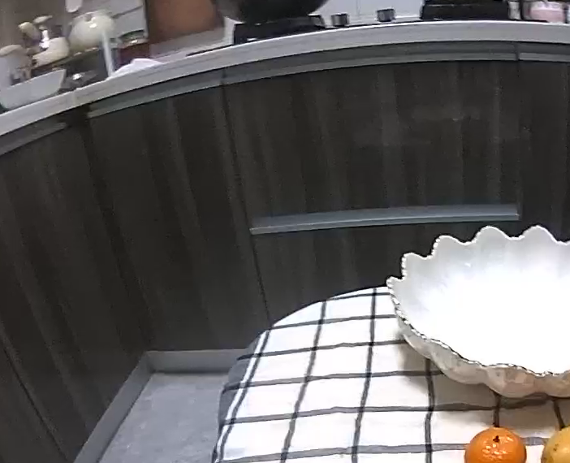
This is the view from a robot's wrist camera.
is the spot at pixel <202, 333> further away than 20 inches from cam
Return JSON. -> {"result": true}
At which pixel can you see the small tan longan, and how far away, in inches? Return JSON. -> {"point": null, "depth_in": null}
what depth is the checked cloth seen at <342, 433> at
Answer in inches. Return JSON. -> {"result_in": 15.9}
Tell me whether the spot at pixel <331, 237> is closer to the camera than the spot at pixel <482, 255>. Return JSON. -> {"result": false}
